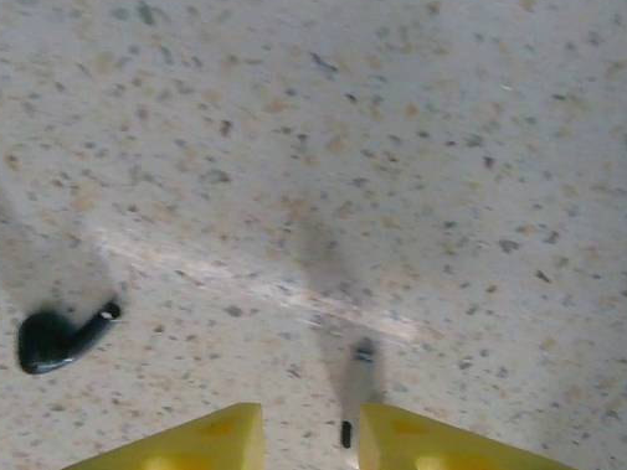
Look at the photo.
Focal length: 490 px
Question: how much left or right till im lined up with the earbud
Measure in cm. A rough figure will do.
Answer: Left: 7 centimetres.

Question: I need the approach-axis distance from the fingertips to the earbud. Measure in cm. A rough figure will do.
Answer: 4 centimetres.

